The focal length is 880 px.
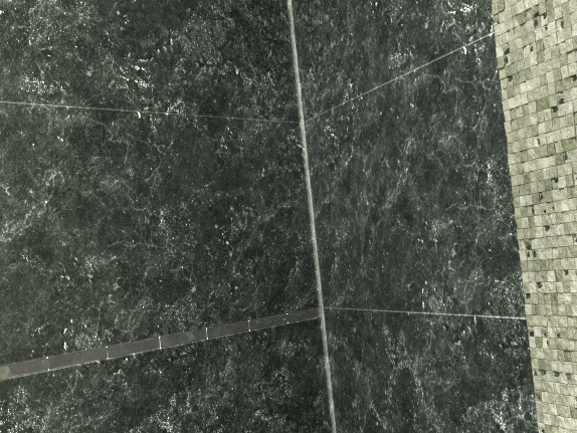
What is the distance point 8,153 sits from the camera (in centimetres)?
194

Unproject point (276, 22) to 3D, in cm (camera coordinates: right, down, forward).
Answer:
(-3, -56, 259)

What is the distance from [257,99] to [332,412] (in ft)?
3.06

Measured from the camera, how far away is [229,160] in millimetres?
2394

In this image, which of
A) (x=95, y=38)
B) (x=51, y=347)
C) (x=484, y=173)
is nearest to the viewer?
(x=484, y=173)

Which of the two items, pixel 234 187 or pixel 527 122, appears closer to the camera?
pixel 527 122

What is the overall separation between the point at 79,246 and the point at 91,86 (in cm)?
37

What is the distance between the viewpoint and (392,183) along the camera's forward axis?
82.8 inches

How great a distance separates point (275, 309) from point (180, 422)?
434 mm

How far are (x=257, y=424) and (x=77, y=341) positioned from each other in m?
0.59

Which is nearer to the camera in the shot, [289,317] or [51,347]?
[51,347]

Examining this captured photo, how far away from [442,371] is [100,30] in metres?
1.12

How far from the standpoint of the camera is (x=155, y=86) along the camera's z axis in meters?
2.24

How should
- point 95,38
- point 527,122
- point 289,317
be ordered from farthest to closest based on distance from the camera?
point 289,317
point 95,38
point 527,122

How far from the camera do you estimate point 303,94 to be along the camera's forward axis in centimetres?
260

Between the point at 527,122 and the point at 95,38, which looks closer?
the point at 527,122

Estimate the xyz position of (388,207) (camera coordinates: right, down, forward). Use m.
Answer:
(0.24, -0.02, 2.13)

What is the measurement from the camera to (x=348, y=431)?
2.49 metres

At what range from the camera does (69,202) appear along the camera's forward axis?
6.67 feet

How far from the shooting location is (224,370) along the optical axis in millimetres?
2304

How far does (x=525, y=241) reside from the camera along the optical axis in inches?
63.1

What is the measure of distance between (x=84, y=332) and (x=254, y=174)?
26.6 inches

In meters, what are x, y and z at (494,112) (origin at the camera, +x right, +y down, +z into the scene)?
(0.40, -0.20, 1.67)
